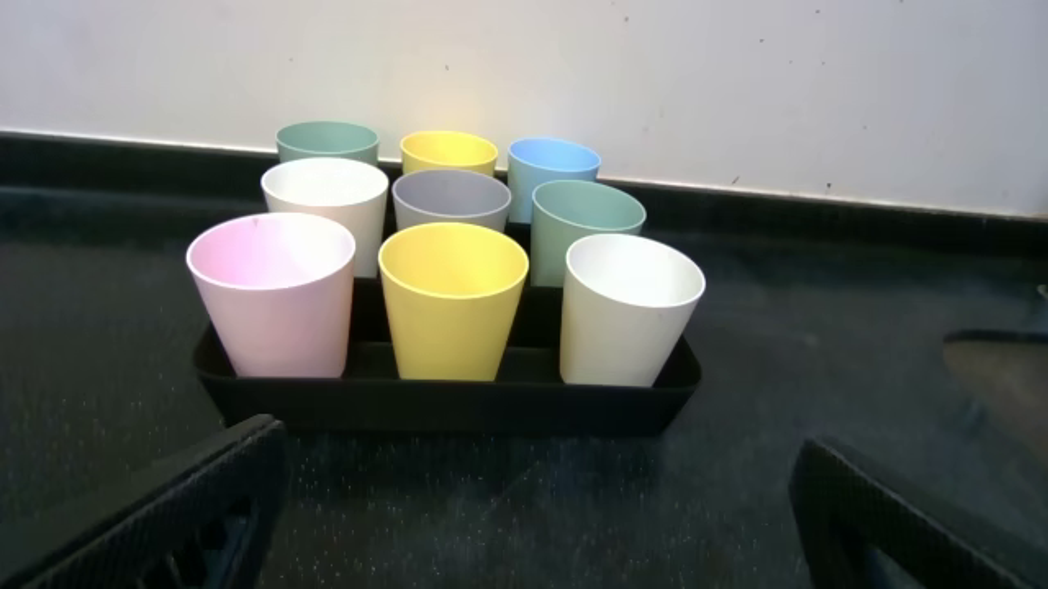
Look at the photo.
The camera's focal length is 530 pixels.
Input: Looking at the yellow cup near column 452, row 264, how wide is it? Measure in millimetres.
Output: The yellow cup near column 452, row 264: about 67 mm.
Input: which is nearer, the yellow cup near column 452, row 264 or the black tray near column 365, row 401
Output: The black tray, I think.
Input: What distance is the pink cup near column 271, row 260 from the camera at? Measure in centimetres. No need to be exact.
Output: Somewhere near 29 cm.
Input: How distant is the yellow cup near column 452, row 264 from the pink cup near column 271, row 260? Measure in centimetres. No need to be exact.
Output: Just about 10 cm.
